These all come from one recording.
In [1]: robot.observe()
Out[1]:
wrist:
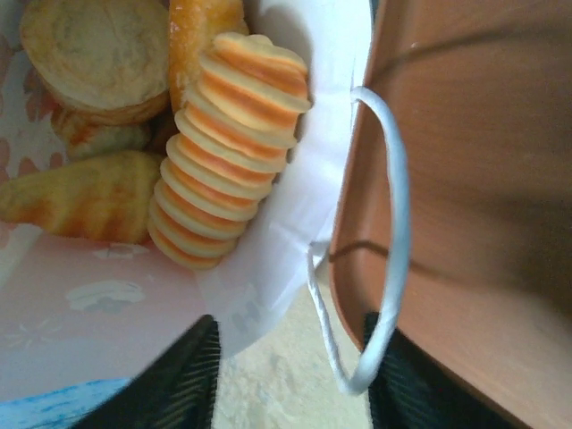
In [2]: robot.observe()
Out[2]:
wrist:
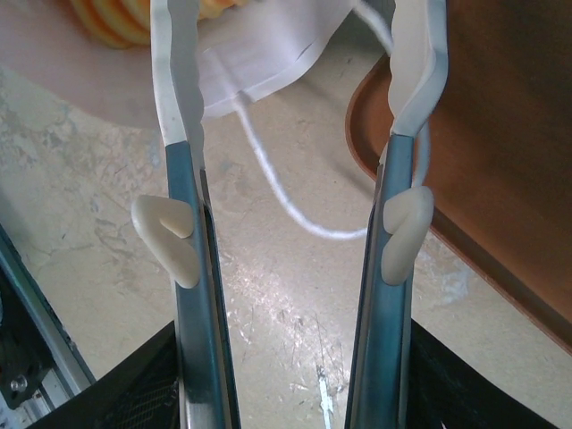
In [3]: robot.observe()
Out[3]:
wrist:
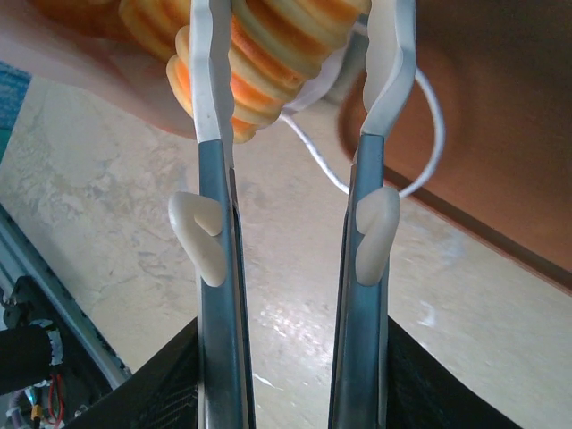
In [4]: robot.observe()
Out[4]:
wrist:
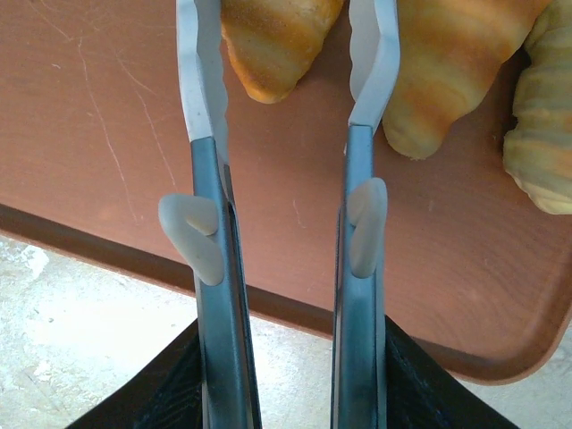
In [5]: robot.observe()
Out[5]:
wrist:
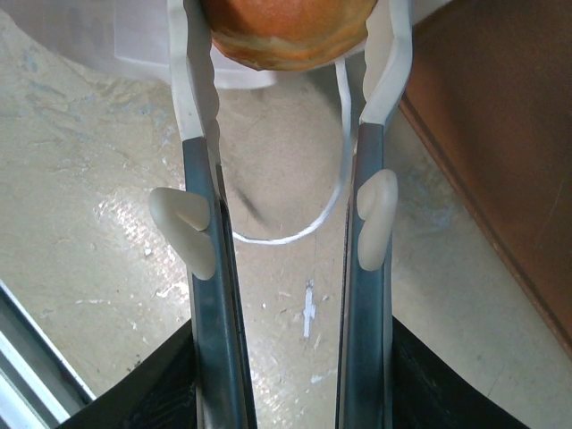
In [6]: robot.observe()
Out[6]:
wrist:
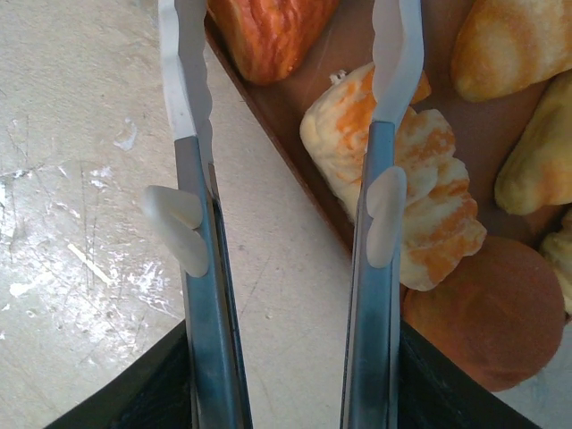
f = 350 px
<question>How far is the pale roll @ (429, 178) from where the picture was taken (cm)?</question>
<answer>I'd estimate 15.2 centimeters.</answer>
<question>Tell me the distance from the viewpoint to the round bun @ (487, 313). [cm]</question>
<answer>Depth: 17.9 centimeters.</answer>
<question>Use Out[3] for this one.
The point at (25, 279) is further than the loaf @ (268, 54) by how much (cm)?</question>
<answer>27.6 centimeters, approximately.</answer>
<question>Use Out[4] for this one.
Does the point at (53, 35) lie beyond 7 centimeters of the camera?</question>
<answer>yes</answer>
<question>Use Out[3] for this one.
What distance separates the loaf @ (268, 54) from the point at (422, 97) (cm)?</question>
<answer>Straight line: 12.0 centimeters.</answer>
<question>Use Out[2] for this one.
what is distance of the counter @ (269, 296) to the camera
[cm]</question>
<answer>22.2 centimeters.</answer>
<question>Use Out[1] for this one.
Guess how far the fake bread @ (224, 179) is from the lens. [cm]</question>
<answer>Roughly 18.9 centimeters from the viewpoint.</answer>
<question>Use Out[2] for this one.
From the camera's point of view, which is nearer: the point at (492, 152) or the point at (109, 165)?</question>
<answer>The point at (492, 152) is closest.</answer>
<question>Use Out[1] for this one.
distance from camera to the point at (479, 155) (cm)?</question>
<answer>Approximately 10.9 centimeters.</answer>
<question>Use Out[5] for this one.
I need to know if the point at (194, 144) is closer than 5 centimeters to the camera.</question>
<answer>no</answer>
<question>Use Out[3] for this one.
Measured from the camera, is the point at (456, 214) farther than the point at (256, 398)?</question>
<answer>no</answer>
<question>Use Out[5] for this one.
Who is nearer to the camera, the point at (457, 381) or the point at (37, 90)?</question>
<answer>The point at (457, 381) sits closer.</answer>
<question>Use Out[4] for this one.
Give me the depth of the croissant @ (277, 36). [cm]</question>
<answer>13.9 centimeters, roughly.</answer>
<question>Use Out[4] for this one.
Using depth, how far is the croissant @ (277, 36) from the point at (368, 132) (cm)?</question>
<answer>I get 7.5 centimeters.</answer>
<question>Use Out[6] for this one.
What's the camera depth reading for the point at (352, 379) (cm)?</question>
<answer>The point at (352, 379) sits about 7.4 centimeters away.</answer>
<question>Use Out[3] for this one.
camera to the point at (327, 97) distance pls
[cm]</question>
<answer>Maybe 25.2 centimeters.</answer>
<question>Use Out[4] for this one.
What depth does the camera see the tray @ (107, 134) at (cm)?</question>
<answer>It's about 17.0 centimeters away.</answer>
